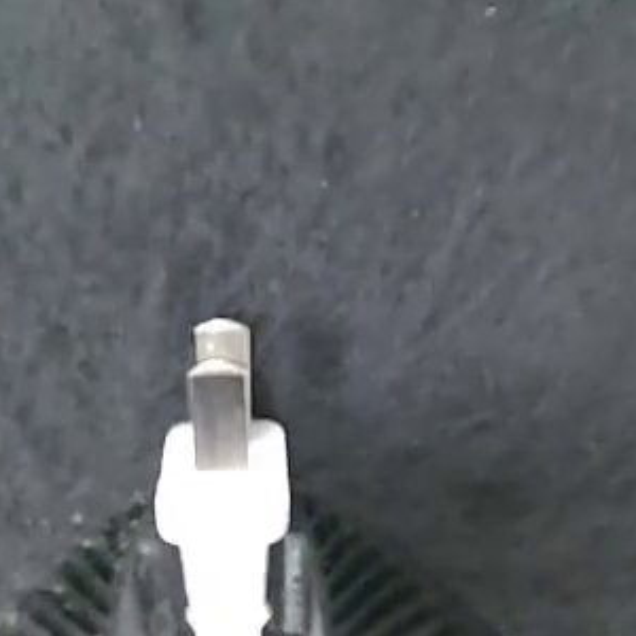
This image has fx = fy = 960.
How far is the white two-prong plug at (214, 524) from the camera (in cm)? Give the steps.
Actual size ~ 1.6 cm
Edges: (157, 524), (287, 524)
Apparent size = 287 - 157 = 130 px
Distance from the camera = focal length * actual size / apparent size = 960 * 1.6 / 130 = 11.8 cm
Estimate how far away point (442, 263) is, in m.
0.110
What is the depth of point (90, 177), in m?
0.108
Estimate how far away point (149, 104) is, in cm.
10.4
